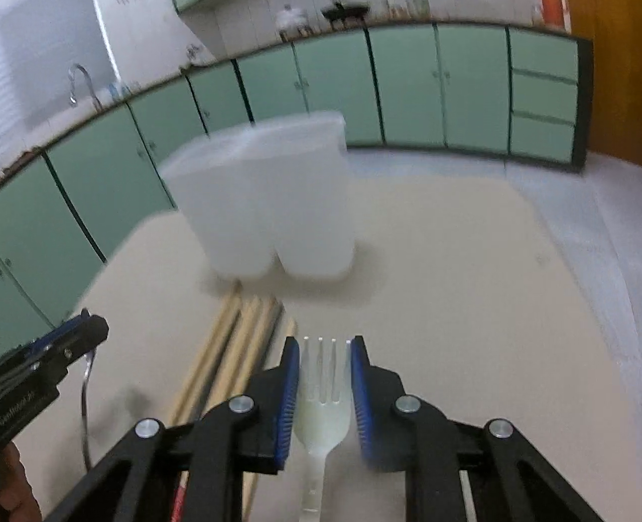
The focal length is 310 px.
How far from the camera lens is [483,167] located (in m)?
1.413

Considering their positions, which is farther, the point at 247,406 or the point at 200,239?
the point at 200,239

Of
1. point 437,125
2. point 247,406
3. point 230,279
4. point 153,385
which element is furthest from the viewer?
point 437,125

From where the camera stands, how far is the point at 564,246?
879mm

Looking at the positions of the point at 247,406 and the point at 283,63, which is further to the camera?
the point at 283,63

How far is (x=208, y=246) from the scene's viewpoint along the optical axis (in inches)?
10.85

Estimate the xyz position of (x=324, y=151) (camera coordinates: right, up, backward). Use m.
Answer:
(0.002, 0.070, -0.189)

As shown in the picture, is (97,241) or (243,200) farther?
(97,241)

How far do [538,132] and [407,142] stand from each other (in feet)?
2.506

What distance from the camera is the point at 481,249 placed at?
25.5 centimetres

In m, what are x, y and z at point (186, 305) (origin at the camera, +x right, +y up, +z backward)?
(-0.131, -0.042, -0.280)

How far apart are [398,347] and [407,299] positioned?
0.045m

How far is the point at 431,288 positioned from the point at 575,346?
0.419ft

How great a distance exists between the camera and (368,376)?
95 millimetres

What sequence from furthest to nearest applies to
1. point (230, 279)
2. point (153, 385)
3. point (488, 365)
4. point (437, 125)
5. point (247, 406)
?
point (437, 125) → point (230, 279) → point (153, 385) → point (488, 365) → point (247, 406)

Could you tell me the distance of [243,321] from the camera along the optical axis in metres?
0.248

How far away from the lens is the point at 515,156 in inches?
53.83

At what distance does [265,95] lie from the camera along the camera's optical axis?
182.3cm

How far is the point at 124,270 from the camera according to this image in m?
0.362

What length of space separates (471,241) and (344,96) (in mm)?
1644

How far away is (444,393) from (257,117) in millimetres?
2166

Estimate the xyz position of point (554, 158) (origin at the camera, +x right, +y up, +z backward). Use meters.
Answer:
(1.251, 0.568, -1.236)

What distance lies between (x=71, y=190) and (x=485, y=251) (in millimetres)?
1522
